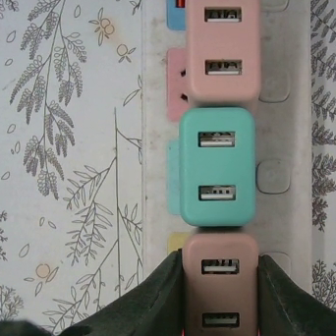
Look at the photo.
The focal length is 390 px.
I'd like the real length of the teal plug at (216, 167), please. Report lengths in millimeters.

39

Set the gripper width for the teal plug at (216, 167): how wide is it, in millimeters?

25

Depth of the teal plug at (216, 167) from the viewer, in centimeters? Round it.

13

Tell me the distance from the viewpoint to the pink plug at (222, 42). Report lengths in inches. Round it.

5

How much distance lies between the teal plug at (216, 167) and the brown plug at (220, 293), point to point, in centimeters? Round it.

4

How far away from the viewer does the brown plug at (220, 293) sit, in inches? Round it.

5

